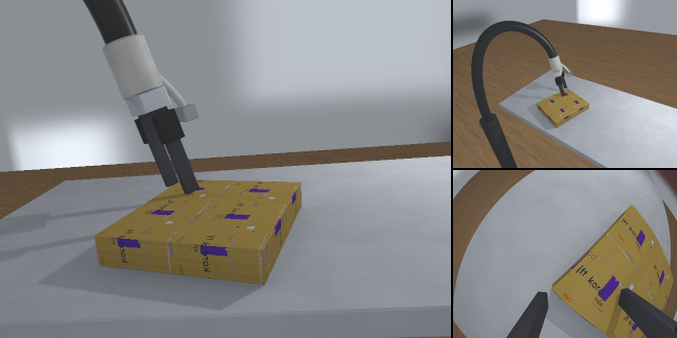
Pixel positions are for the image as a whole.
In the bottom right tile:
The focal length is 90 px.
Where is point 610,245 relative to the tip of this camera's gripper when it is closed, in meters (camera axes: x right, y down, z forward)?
(0.032, -0.062, 0.012)

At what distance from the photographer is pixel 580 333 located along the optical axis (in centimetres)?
11.3

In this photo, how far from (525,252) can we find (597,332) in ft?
0.602

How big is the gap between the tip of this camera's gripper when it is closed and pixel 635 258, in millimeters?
91

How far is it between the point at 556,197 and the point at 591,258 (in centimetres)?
13.4

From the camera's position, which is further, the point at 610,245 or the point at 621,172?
the point at 621,172

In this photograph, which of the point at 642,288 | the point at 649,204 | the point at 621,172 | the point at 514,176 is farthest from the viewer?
the point at 514,176

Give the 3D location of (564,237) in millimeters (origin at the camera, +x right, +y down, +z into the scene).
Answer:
(0, -25, 140)

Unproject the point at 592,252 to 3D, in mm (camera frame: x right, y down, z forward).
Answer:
(30, -2, 99)

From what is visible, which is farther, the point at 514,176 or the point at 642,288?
the point at 514,176

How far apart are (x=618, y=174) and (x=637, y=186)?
0.302 feet

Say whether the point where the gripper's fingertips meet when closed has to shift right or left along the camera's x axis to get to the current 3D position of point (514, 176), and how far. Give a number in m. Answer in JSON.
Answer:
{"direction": "left", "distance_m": 1.056}

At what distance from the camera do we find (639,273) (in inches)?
4.00

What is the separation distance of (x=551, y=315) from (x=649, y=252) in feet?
0.622

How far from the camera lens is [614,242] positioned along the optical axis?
0.344 feet

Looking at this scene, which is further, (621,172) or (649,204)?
(621,172)

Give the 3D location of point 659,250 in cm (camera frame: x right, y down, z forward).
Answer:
(19.0, -0.7, 11.6)

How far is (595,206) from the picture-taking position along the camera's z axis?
158 millimetres

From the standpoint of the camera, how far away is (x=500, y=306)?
0.109m

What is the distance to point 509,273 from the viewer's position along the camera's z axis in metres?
0.122

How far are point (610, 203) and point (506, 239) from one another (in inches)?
8.64

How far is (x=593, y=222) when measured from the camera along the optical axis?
150 millimetres

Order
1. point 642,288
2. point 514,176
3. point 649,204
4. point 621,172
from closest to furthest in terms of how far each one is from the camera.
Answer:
point 642,288 < point 649,204 < point 621,172 < point 514,176

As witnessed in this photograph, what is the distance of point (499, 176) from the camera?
1.211 m

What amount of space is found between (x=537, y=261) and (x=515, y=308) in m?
0.083

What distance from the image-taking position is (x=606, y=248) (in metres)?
0.102
